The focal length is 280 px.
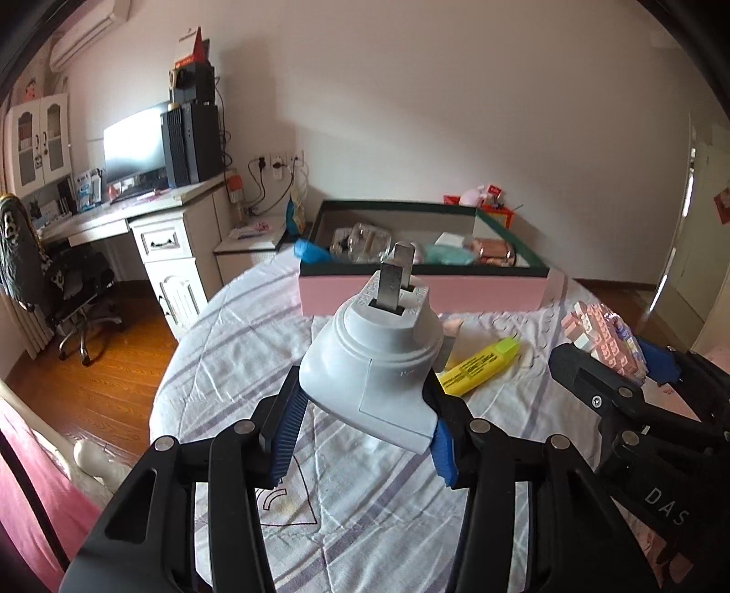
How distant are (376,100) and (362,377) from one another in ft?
4.68

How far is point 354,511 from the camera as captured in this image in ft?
0.43

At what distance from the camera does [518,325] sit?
0.905 ft

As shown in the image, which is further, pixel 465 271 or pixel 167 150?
pixel 167 150

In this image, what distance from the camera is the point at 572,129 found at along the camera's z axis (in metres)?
1.10

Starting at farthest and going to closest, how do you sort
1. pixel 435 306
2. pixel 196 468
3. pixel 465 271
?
pixel 435 306
pixel 465 271
pixel 196 468

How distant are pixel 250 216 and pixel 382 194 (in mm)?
704

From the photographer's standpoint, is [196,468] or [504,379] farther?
[504,379]

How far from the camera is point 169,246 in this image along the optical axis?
3.016 ft

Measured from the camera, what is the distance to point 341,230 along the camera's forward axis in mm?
392

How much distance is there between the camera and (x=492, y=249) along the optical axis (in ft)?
1.12

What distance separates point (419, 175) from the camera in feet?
4.35

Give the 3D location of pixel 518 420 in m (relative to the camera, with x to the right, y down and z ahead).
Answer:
(0.125, 0.094, 0.181)

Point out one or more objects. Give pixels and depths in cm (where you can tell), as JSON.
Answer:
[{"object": "white power plug", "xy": [377, 360], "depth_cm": 7.8}, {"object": "yellow highlighter", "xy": [479, 365], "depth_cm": 21.8}, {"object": "pink box", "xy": [473, 293], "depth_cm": 28.4}, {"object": "office chair", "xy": [69, 283]}, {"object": "white desk", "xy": [151, 228], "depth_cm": 86.3}]

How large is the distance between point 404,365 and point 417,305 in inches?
0.73

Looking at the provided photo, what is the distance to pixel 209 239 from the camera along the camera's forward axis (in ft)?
3.51

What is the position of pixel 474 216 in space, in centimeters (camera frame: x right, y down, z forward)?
(21.1, -15.3, 46.8)

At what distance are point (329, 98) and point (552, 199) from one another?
1.41 meters
